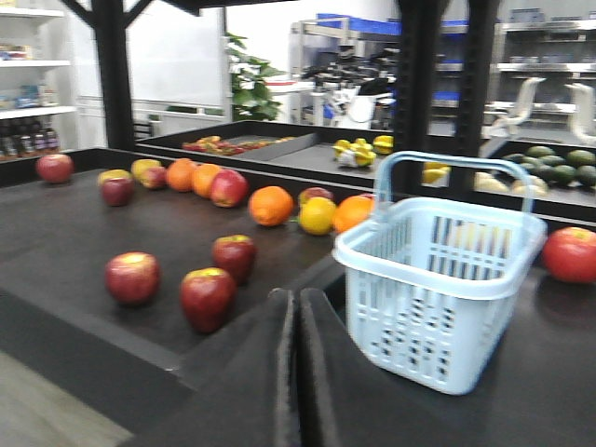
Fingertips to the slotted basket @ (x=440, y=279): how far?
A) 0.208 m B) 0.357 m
B)
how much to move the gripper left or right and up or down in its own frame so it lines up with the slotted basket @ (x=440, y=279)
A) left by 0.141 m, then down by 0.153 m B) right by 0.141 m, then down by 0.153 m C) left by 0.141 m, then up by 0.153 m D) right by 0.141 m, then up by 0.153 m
B)
